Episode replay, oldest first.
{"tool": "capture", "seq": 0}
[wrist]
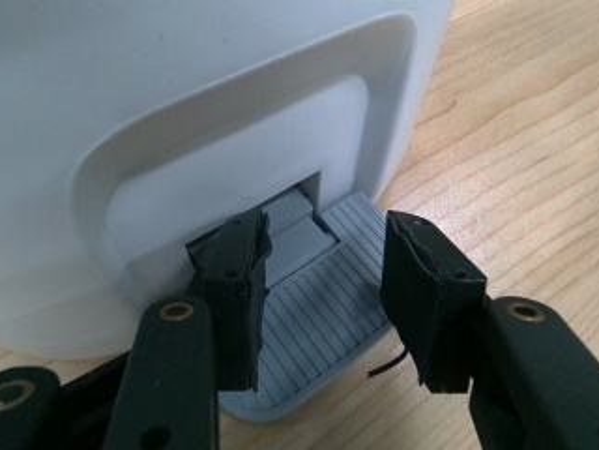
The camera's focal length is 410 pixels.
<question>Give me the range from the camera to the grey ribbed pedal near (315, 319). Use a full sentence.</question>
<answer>Measured from the camera, the grey ribbed pedal near (315, 319) is 95 mm away.</answer>
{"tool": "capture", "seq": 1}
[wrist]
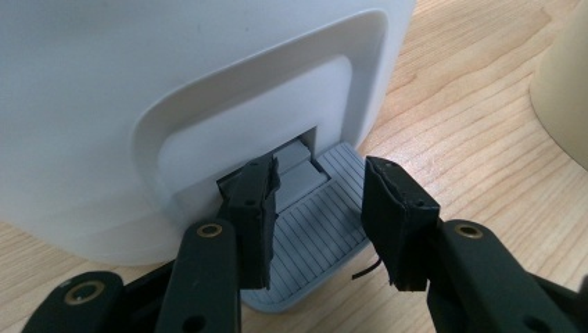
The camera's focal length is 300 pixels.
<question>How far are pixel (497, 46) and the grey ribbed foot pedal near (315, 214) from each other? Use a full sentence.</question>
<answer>The Euclidean distance from pixel (497, 46) to the grey ribbed foot pedal near (315, 214) measures 179 mm.</answer>
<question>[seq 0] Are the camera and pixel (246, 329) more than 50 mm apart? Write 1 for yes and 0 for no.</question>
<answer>1</answer>
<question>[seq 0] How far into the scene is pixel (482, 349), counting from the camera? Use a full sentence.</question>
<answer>The camera depth at pixel (482, 349) is 70 mm.</answer>
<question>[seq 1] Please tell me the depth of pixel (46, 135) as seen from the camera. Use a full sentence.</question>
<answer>The photo places pixel (46, 135) at a depth of 50 mm.</answer>
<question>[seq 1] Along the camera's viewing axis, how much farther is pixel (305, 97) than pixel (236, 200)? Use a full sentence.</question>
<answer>With pixel (236, 200) set to zero depth, pixel (305, 97) sits at 23 mm.</answer>
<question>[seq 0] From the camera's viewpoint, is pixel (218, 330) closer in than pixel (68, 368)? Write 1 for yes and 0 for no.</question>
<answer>1</answer>
